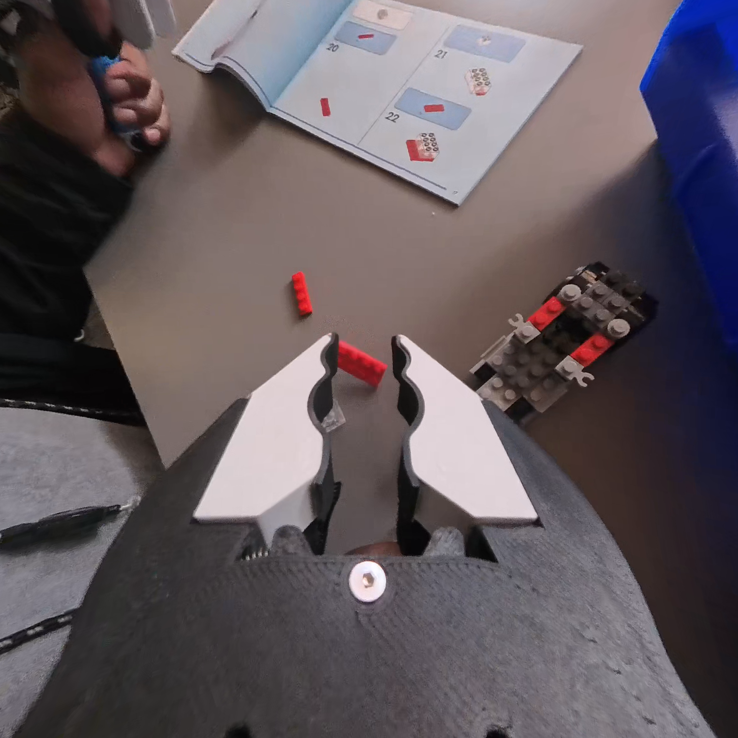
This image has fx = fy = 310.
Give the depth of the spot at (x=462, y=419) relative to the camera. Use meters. 0.089 m
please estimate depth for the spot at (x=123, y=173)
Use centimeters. 29.2 cm
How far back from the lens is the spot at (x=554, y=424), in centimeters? 15.9 cm
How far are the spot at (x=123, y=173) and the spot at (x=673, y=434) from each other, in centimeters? 45.6 cm
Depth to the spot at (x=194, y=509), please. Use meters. 0.064 m
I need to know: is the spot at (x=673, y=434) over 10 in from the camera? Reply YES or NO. NO
